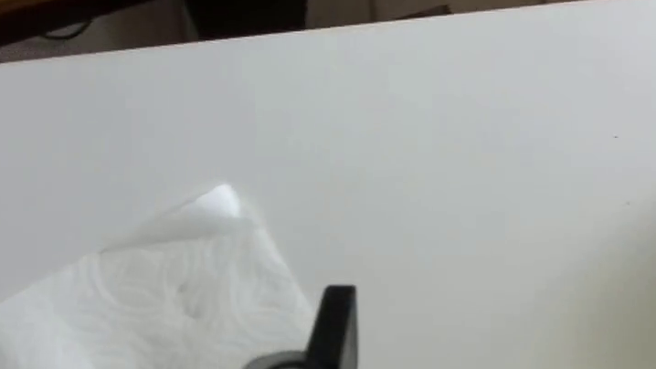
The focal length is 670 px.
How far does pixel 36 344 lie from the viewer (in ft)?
1.220

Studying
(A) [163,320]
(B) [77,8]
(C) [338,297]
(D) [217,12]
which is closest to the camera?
(C) [338,297]

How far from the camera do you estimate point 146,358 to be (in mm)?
376

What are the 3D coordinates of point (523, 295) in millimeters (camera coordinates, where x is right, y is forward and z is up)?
(118, 390, -67)

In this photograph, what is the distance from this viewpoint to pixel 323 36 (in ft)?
1.303

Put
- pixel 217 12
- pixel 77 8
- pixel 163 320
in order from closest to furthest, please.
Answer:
pixel 163 320, pixel 77 8, pixel 217 12

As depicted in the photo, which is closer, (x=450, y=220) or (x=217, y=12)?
(x=450, y=220)

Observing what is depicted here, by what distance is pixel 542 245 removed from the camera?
0.394m

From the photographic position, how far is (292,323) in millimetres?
382

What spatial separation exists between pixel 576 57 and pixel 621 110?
4.4 centimetres

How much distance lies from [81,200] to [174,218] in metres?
0.049

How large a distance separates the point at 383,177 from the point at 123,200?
0.144 meters

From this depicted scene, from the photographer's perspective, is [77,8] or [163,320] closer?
[163,320]

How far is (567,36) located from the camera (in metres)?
0.405

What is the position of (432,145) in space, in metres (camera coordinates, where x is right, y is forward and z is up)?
(0.062, 0.395, 0.023)

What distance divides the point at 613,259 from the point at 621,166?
2.29 inches

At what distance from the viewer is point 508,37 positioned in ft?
1.322

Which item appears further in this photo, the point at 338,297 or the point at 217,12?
the point at 217,12

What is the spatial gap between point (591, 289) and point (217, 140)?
239 mm

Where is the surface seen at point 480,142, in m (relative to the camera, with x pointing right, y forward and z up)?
(0.091, 0.396, 0.025)

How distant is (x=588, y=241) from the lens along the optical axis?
1.297 feet

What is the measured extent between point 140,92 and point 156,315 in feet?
0.404

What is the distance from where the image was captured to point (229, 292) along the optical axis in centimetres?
38.2
